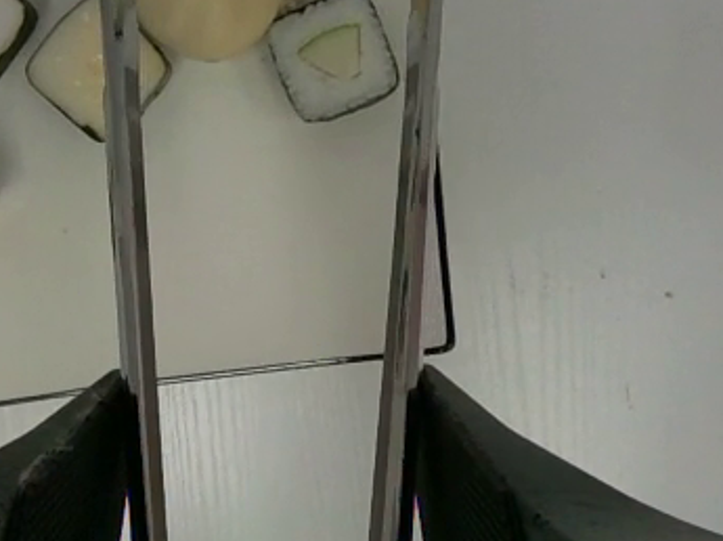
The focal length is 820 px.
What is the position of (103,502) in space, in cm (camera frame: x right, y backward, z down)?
(-3.7, -11.4, 3.3)

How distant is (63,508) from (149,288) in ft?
0.798

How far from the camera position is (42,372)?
0.329 meters

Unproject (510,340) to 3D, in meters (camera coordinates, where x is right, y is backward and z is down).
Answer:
(0.062, -0.355, 0.030)

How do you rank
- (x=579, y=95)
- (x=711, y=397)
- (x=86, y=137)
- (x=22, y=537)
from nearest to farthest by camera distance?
(x=22, y=537) → (x=86, y=137) → (x=579, y=95) → (x=711, y=397)

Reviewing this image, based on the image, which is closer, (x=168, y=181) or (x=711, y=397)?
(x=168, y=181)

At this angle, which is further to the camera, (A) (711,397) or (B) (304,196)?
(A) (711,397)

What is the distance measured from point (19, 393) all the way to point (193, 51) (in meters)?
0.158

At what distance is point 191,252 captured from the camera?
33.0 centimetres

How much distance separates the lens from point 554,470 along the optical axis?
0.099 m

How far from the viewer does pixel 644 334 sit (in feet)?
1.180

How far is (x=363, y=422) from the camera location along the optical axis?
355mm

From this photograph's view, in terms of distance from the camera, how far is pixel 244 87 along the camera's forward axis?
1.058ft

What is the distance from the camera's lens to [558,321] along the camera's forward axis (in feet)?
1.167

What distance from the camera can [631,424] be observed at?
36.5 centimetres

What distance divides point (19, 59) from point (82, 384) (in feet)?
0.439

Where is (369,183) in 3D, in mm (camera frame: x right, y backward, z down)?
(3, -332, -35)

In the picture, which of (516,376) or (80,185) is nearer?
(80,185)

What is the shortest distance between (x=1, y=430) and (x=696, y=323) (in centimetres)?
30.2

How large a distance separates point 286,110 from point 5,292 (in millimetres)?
137

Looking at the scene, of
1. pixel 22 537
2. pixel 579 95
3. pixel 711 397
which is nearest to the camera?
pixel 22 537

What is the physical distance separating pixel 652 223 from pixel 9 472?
310 mm

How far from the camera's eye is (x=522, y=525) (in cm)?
8.2
